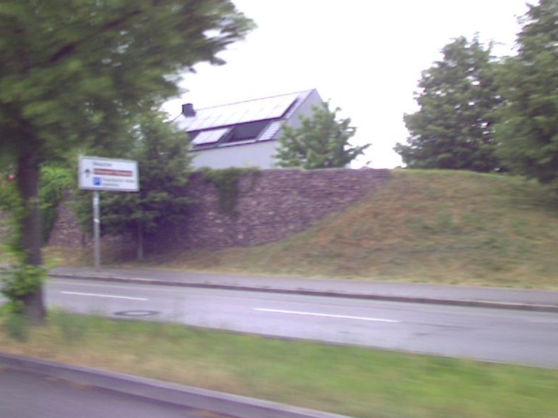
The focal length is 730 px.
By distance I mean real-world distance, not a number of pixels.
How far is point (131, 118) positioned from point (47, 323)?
3564 mm

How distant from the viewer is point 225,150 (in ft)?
150

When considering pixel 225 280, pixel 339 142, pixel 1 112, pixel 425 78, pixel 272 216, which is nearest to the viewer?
pixel 1 112

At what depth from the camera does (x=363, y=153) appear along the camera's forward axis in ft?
101

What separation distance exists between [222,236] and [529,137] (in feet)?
36.6

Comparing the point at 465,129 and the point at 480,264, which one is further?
the point at 465,129

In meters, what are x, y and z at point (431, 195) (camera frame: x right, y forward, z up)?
(5.02, 24.26, 0.43)

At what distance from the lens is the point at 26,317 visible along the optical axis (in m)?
8.83

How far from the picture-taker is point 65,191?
32.2 metres

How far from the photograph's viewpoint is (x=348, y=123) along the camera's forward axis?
101 feet

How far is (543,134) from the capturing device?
76.1 ft

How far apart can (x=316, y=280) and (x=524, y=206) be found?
8.14 meters

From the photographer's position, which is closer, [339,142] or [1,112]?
[1,112]

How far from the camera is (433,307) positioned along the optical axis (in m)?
14.2

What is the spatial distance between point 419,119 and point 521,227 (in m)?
10.3

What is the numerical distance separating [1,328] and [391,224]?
50.2 feet

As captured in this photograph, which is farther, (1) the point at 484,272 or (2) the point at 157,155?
(2) the point at 157,155

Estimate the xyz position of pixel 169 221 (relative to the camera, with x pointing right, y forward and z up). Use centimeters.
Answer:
(-409, 2697, -46)

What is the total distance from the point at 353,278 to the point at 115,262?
11721mm

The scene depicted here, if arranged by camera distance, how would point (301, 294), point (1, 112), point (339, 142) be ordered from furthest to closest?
1. point (339, 142)
2. point (301, 294)
3. point (1, 112)

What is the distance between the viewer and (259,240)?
85.4 ft

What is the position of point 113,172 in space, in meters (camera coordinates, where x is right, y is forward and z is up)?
(-5.50, 23.92, 1.18)

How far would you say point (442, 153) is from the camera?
31312 millimetres
